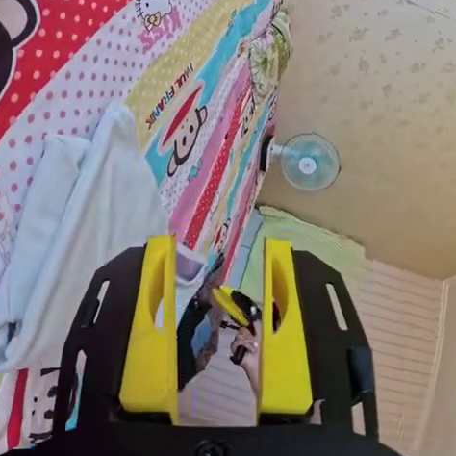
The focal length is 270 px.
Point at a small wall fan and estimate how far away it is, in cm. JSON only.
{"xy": [308, 162], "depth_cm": 144.4}
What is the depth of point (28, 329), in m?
0.227
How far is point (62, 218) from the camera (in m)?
0.270
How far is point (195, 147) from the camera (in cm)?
61.6
